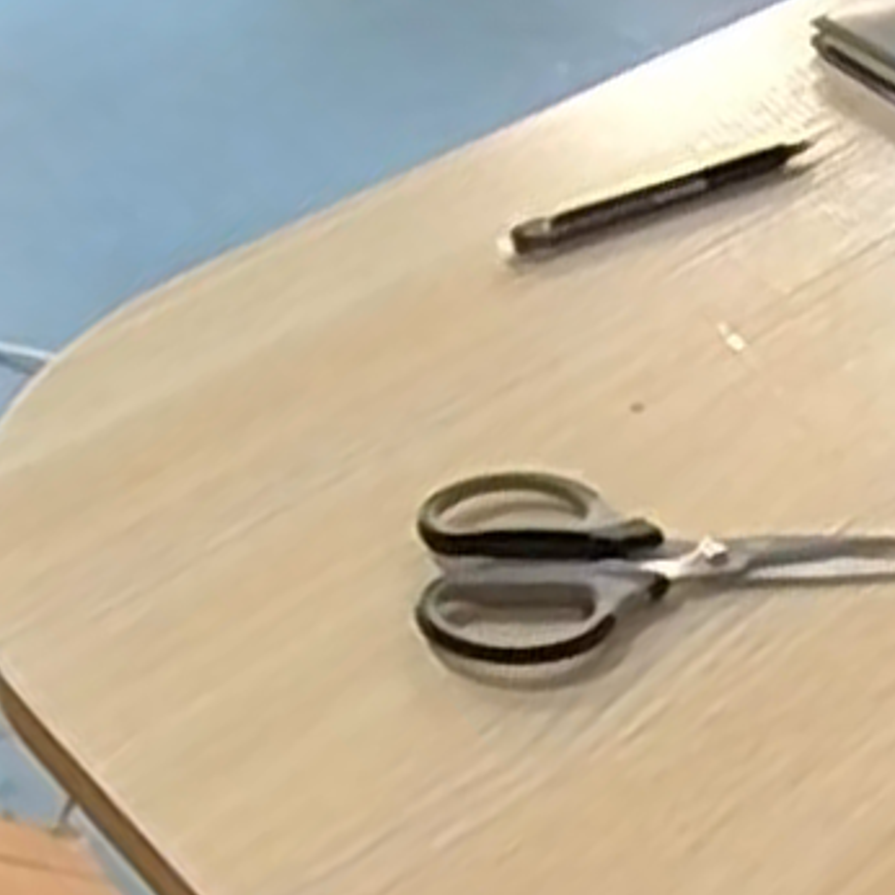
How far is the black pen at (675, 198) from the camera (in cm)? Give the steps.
Edges: (508, 248), (810, 148)
Actual size across the view ≈ 12.6 cm
Size in pixels = √((810 − 508)² + (248 − 148)²) = 318 px
Focal length ≈ 1970 px
Distance from the camera = focal length × actual size ÷ size in pixels = 1970 × 12.6 ÷ 318 = 78.1 cm
